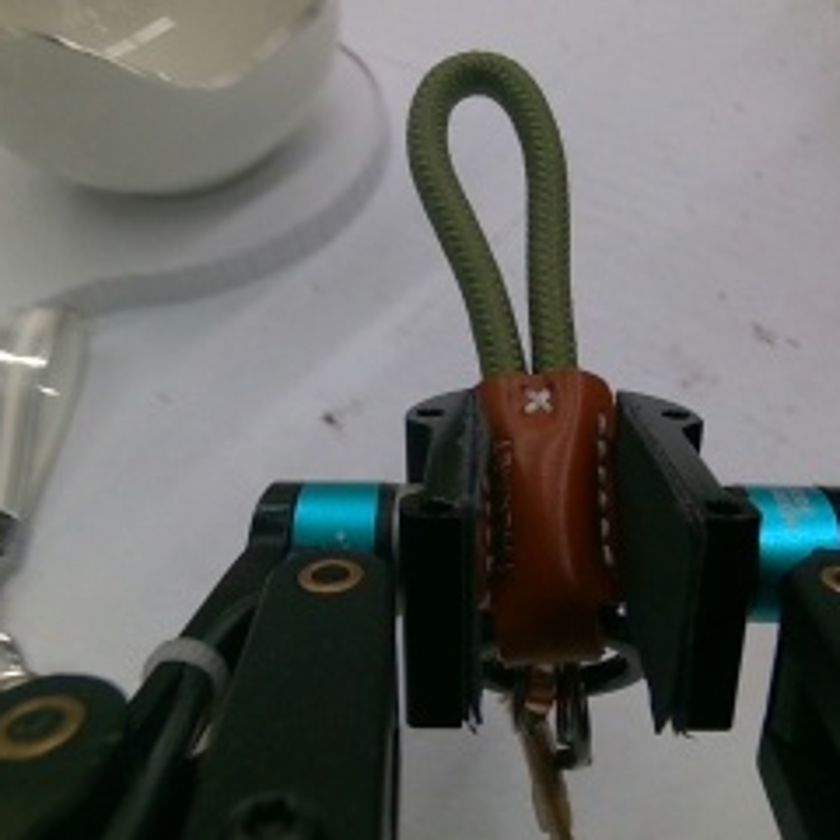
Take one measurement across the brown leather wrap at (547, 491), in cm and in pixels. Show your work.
Actual size ≈ 3.5 cm
Edge pixels: (545, 376), (551, 660)
Size in pixels = √((551 − 545)² + (660 − 376)²) = 284 px
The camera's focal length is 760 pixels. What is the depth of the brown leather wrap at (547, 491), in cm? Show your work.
Depth = focal length × actual size ÷ size in pixels = 760 × 3.5 ÷ 284 = 9.4 cm
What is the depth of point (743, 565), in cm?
7.3
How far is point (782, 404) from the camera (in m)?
0.237
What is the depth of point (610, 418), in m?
0.099
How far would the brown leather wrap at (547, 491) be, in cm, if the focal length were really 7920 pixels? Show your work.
Depth = focal length × actual size ÷ size in pixels = 7920 × 3.5 ÷ 284 = 97.6 cm
